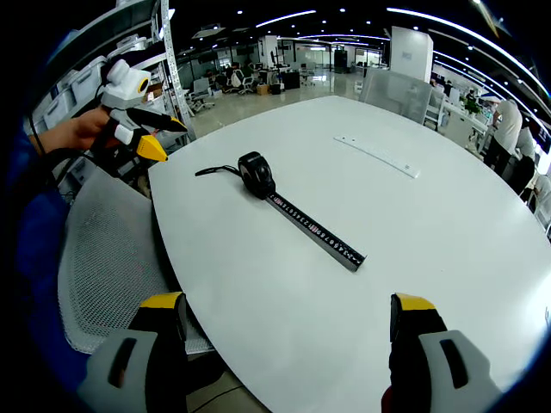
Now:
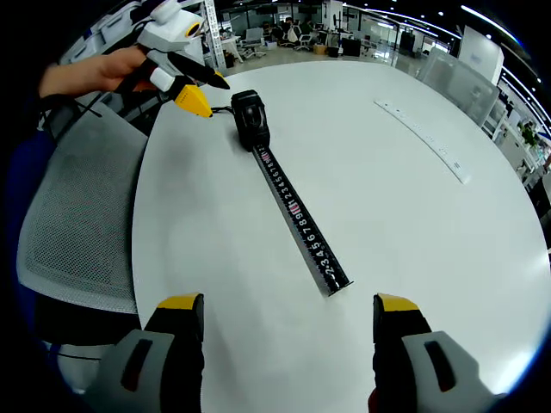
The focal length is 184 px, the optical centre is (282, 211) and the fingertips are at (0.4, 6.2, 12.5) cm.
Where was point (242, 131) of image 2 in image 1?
[252, 184]
